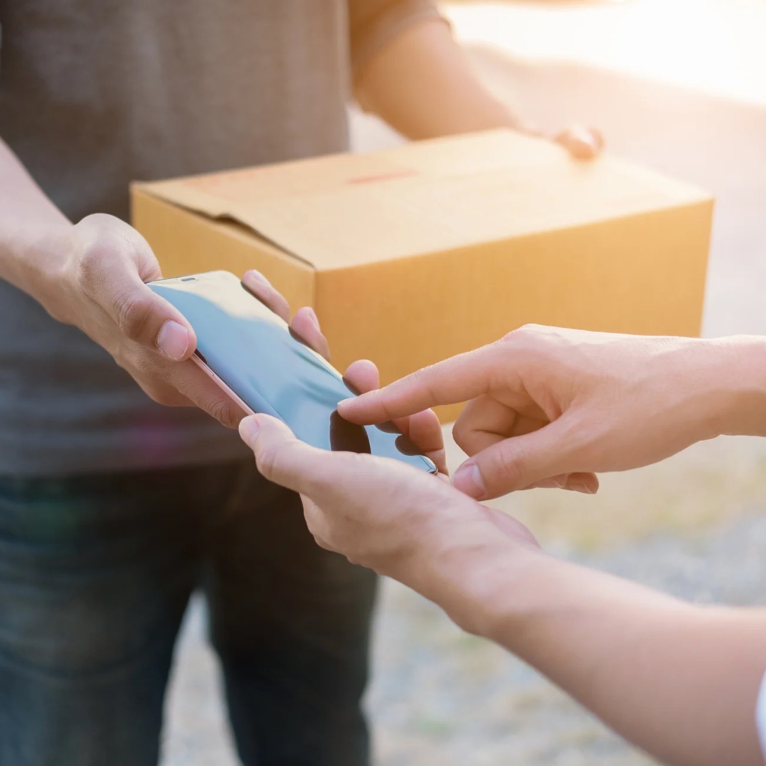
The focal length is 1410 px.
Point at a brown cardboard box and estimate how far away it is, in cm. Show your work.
Pixel: (445, 241)
Edge pixels: (137, 227), (707, 255)
Apparent size = √((707 − 137)² + (255 − 227)²) = 571 px
True size ≈ 36.0 cm
Distance = focal length × true size / apparent size = 1410 × 36.0 / 571 = 88.9 cm
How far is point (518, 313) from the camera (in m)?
0.883
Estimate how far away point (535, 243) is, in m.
0.867
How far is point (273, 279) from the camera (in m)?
0.847
